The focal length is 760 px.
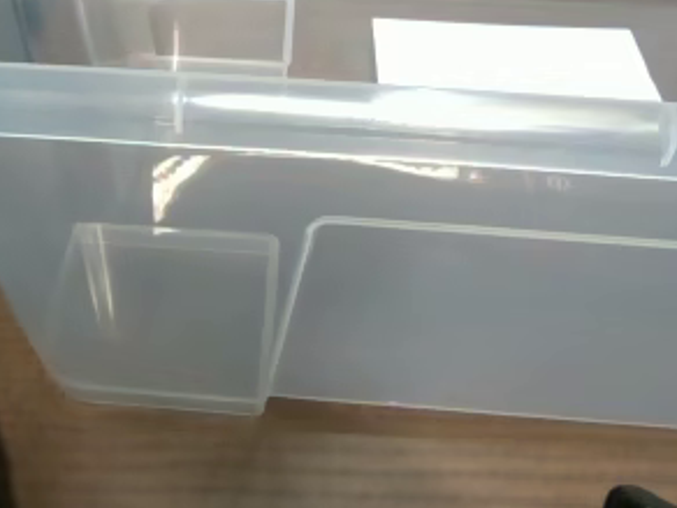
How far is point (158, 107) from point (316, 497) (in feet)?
0.467

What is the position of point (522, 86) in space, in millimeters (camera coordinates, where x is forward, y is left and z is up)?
(360, -82, 76)

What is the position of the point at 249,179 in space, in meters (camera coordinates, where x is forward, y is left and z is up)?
(0.138, 0.017, 0.014)

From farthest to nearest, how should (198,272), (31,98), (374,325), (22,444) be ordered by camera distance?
(22,444) → (374,325) → (198,272) → (31,98)

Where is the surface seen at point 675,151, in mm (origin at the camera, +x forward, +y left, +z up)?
(126, -51, 16)

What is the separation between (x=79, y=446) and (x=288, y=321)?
8.6 cm

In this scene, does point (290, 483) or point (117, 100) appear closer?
point (117, 100)

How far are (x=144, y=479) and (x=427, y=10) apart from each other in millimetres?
281

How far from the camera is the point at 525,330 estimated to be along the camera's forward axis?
0.190m

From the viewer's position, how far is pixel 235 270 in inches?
6.47

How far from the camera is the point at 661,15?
1.344 ft

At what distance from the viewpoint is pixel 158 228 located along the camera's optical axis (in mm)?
151

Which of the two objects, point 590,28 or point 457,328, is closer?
point 457,328

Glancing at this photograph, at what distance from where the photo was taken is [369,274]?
0.166 metres

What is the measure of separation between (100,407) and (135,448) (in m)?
0.019

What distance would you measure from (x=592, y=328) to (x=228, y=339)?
0.088 metres

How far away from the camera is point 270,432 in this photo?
23.3 centimetres

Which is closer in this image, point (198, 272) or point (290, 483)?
point (198, 272)

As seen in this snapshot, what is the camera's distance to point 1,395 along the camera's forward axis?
0.747 feet

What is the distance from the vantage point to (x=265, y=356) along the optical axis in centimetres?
20.0

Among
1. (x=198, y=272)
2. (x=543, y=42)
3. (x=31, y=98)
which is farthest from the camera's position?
(x=543, y=42)

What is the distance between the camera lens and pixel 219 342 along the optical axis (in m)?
0.194

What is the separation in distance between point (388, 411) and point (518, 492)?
0.044 m
